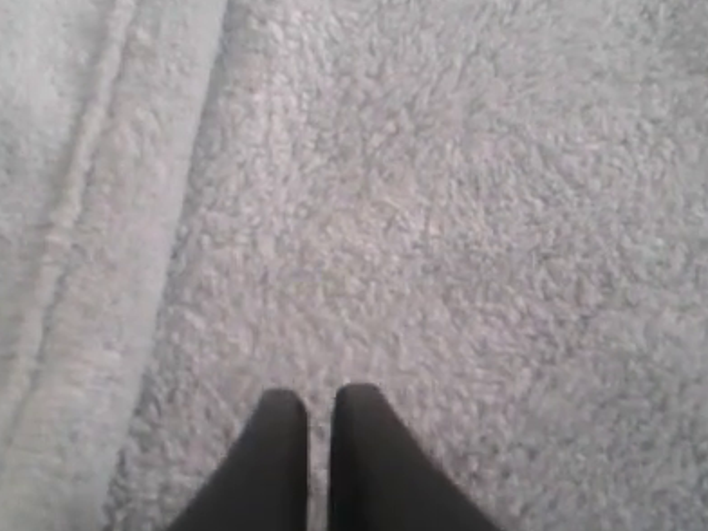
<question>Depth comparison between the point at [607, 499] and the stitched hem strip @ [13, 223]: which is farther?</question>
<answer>The stitched hem strip @ [13, 223].</answer>
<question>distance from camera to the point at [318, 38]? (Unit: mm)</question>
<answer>189 mm.</answer>
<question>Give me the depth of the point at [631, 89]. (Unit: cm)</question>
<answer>17.9 cm.</answer>
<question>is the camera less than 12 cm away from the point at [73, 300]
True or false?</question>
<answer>False.</answer>
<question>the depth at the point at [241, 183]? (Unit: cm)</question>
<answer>17.4 cm.</answer>
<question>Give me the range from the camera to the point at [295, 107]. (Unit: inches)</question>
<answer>7.1 in.</answer>
